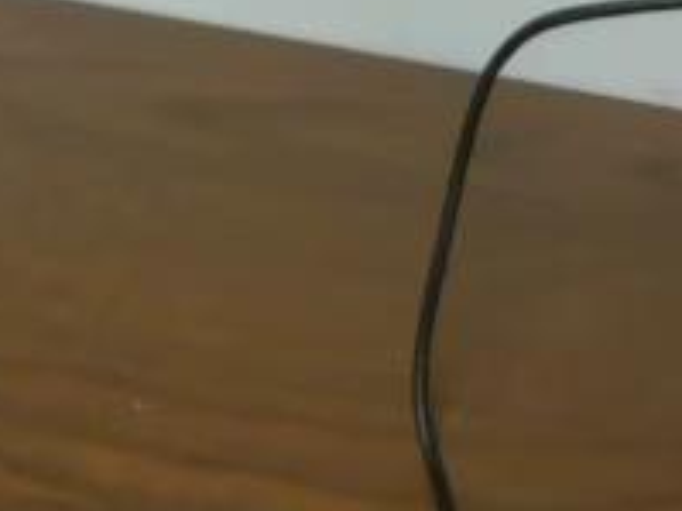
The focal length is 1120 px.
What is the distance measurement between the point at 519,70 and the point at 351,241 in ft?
0.660

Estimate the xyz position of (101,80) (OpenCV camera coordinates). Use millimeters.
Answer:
(-110, -84, 566)

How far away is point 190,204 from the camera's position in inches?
18.74

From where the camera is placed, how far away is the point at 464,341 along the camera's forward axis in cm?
41.1

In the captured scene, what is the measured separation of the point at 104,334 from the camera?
39.9 centimetres

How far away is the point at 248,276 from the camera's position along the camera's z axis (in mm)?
435

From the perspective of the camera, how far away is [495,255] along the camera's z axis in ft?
1.520

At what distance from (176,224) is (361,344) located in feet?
0.337

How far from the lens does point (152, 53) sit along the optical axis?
593mm

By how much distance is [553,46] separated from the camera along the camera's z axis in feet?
1.960

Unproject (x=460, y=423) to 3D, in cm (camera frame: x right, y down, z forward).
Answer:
(4.1, 5.6, 37.3)

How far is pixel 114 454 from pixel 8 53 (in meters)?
0.291

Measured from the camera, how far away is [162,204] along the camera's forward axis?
0.474 meters

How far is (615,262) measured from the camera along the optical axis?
18.31 inches

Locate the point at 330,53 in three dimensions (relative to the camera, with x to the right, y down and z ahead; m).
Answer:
(-0.002, -0.109, 0.614)

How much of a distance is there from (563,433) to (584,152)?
0.720 feet
